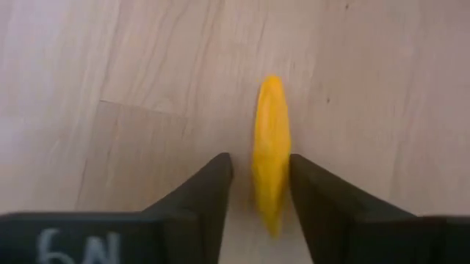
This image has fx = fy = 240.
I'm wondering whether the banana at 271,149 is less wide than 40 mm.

Yes.

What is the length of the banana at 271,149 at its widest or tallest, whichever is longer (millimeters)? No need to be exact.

Approximately 65 mm.

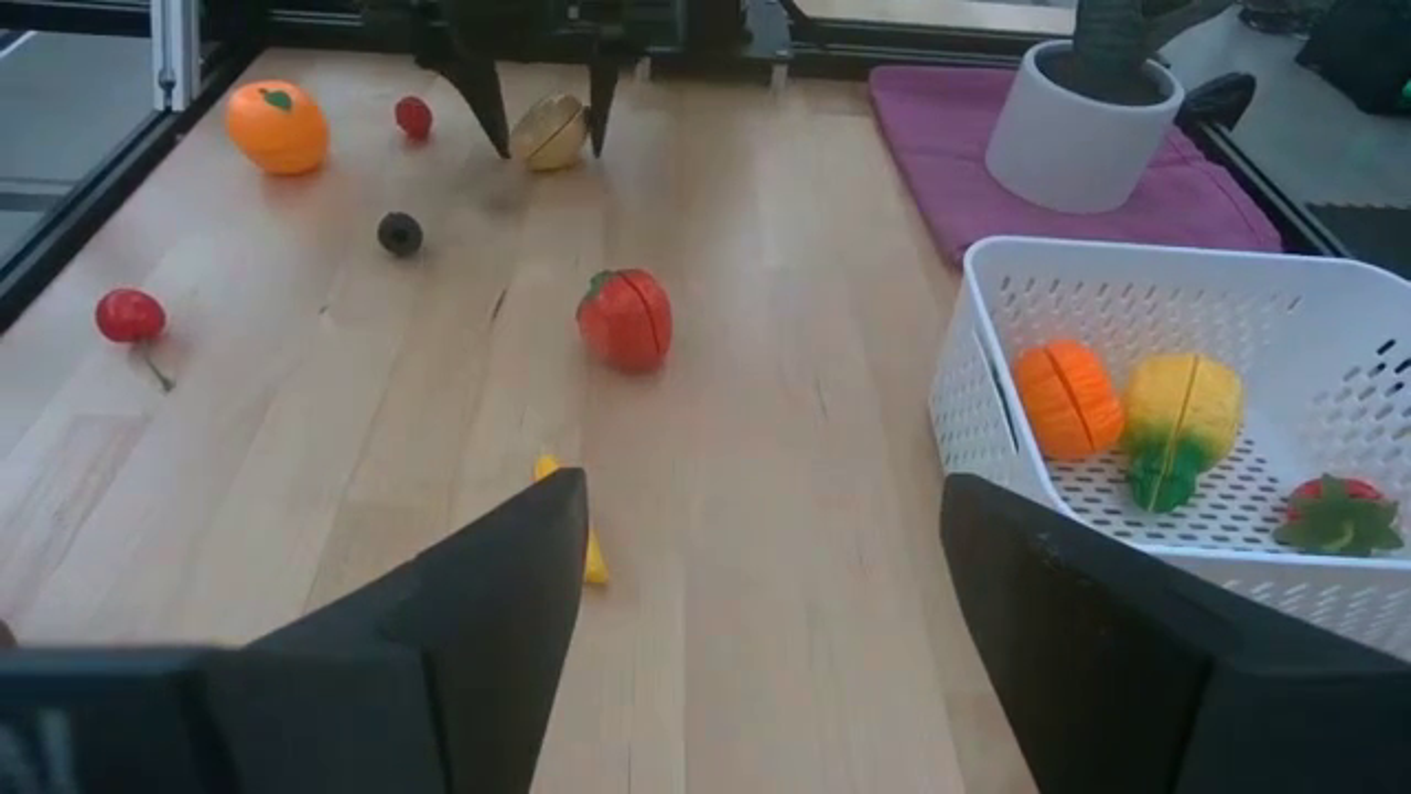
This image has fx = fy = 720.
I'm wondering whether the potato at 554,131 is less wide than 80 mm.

Yes.

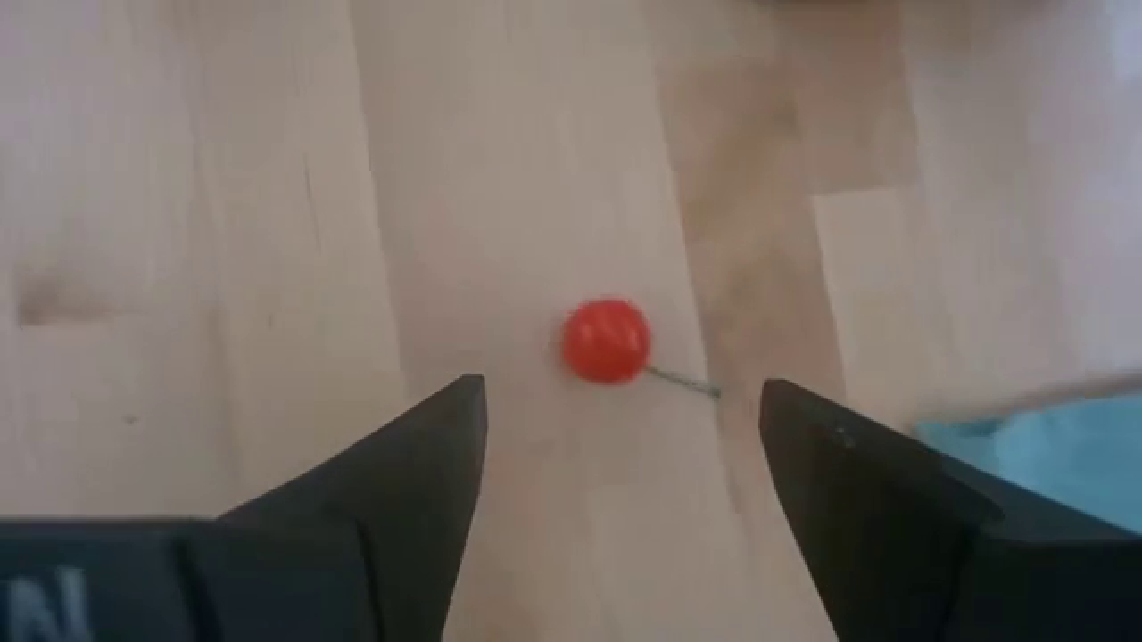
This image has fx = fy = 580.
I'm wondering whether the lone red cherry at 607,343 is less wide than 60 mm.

Yes.

